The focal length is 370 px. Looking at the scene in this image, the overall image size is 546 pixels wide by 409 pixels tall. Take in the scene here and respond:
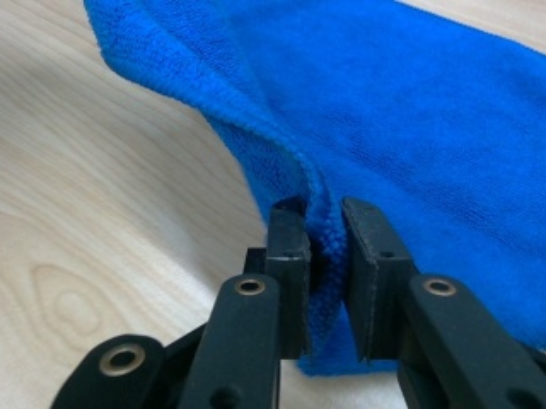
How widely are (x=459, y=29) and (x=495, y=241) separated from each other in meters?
0.166

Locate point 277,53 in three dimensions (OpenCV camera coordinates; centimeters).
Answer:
(0.3, -9.9, 24.3)

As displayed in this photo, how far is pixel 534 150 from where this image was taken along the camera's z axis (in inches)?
7.28

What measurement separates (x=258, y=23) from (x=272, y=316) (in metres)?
0.250

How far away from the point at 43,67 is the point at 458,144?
0.266 m

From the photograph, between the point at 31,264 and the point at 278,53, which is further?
the point at 278,53

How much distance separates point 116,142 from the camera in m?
0.209

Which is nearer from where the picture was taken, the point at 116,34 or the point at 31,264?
the point at 116,34

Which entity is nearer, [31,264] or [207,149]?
[31,264]

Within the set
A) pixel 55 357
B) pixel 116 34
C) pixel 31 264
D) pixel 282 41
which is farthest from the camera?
pixel 282 41

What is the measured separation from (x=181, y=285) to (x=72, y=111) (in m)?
0.138

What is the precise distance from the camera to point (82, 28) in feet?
0.910

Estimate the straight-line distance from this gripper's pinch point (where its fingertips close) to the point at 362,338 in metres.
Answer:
0.039

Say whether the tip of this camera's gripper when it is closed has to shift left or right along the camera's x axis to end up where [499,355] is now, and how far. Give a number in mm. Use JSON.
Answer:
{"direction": "right", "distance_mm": 18}

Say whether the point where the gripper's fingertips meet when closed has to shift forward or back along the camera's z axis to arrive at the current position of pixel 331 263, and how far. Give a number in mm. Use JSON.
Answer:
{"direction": "back", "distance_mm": 20}

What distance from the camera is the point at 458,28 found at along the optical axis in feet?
0.814

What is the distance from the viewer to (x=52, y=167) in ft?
0.663

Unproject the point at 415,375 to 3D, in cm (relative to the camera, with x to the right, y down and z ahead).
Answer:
(2.6, 3.2, 6.7)

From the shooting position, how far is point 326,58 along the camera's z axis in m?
0.237

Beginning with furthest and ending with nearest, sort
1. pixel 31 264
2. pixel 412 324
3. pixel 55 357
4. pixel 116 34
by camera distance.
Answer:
pixel 31 264 > pixel 55 357 > pixel 116 34 > pixel 412 324

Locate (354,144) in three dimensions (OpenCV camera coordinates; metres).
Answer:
(0.043, -0.032, 0.195)

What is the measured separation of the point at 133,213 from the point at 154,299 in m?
0.047

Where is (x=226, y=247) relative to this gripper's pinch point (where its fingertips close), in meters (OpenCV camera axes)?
(-0.035, 0.011, 0.056)

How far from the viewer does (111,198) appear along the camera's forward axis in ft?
0.616

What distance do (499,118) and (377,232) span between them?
0.528 ft

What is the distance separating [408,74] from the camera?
0.224m

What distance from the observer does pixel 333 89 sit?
0.220m
